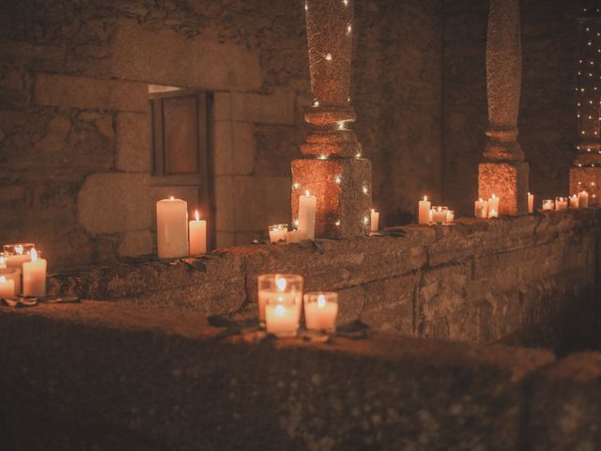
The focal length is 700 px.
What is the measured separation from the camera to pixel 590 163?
7.24m

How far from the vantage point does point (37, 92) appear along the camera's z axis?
452cm

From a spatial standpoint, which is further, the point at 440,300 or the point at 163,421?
the point at 440,300

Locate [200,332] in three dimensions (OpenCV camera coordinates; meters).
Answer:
(-0.26, 0.28, 1.84)

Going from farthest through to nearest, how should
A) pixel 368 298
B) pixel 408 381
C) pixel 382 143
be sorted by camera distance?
pixel 382 143, pixel 368 298, pixel 408 381

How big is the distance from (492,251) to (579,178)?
268 cm

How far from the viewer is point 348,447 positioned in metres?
1.61

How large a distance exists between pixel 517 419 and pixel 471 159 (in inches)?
296

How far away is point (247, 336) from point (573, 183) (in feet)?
20.8

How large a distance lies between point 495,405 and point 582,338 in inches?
185

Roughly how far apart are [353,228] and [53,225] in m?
2.06

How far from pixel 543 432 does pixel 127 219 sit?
13.6ft

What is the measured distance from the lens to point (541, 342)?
5.67m

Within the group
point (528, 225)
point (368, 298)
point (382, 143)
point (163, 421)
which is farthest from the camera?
point (382, 143)

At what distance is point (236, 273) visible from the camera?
3.19 metres

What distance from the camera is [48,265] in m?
4.58

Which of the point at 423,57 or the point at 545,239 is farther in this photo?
the point at 423,57

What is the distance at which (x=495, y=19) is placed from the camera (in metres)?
5.73

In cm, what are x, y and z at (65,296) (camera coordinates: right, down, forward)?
(-82, 25, 243)

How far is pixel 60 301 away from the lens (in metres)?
2.29

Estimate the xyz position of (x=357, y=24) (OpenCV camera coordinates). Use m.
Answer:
(0.59, -2.08, 7.22)

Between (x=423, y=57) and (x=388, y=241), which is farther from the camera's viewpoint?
(x=423, y=57)

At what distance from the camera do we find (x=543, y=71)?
8219mm
